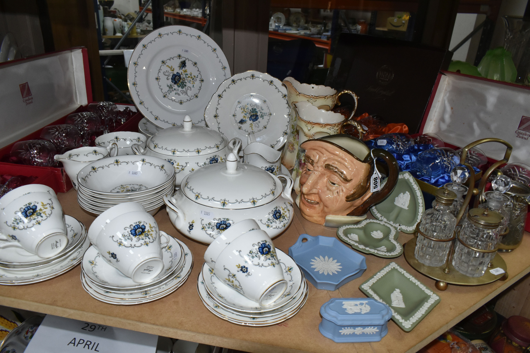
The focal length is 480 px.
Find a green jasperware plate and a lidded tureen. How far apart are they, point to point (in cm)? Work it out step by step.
Green jasperware plate: pixel (401, 295), depth ≈ 77.2 cm
Lidded tureen: pixel (230, 200), depth ≈ 79.3 cm
Gap in the image plane ≈ 31.7 cm
Depth gap = 79.3 − 77.2 = 2.1 cm
Distance = √(gap in the image plane² + depth gap²) = √(31.7² + 2.1²) = 31.8 cm
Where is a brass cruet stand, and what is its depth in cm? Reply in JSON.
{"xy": [448, 269], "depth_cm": 82.0}
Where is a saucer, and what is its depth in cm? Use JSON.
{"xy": [120, 279], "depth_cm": 75.2}
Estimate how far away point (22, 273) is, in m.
0.764
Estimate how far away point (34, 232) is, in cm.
74.6
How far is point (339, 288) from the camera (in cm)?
78.9
